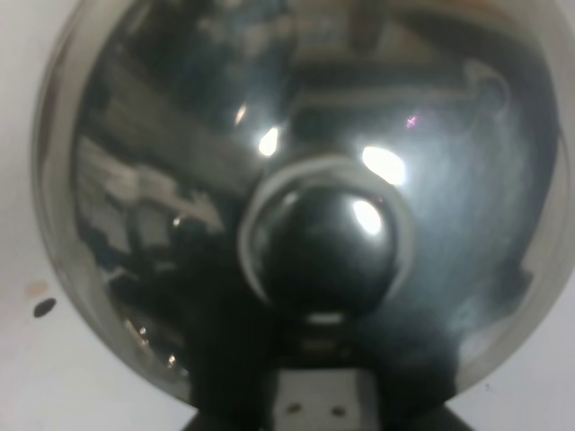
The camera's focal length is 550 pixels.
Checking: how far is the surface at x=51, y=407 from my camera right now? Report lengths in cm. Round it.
29 centimetres.
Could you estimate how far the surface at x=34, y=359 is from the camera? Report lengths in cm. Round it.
26 centimetres.
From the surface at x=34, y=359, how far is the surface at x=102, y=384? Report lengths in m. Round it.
0.05 metres.
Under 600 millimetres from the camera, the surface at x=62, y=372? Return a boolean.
True
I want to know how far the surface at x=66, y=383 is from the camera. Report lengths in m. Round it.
0.29 metres.
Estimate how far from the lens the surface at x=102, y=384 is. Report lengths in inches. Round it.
12 inches.
